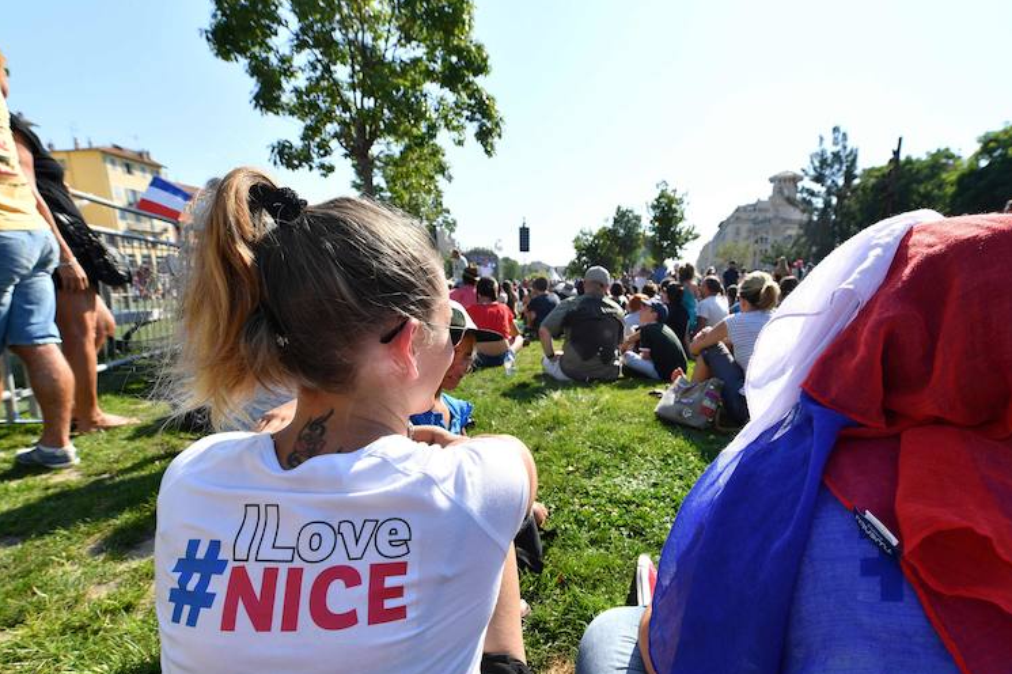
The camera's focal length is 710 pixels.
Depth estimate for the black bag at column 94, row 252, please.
82.0 in.
